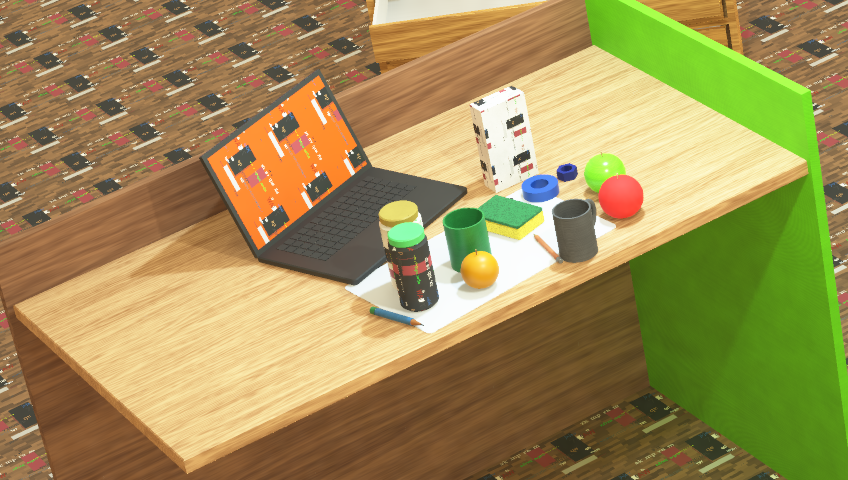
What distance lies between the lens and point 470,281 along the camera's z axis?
5.06m

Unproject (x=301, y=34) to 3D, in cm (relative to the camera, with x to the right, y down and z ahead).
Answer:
(-31.6, -53.1, 786.3)

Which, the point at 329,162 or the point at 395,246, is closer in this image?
the point at 395,246

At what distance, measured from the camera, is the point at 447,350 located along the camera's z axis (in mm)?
5867

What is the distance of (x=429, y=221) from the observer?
5.29 meters

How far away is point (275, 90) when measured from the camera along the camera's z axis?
7614 mm

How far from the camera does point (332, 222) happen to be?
5.34 metres

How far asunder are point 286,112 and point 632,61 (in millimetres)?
703

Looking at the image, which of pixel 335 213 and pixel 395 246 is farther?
pixel 335 213

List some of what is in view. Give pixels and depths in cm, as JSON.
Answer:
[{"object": "marker", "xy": [394, 316], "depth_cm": 503.4}, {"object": "jar", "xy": [412, 267], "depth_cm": 500.5}]

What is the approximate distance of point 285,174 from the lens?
5.36 m

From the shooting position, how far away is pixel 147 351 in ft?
16.74

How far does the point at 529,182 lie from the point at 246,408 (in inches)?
28.98

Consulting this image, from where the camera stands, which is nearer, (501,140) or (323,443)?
(501,140)

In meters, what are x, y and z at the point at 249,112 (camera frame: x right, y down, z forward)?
(-0.432, -0.315, 7.536)

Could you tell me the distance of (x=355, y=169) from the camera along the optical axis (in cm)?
546.5

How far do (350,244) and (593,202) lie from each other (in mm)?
438

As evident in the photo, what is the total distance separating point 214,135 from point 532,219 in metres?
2.37
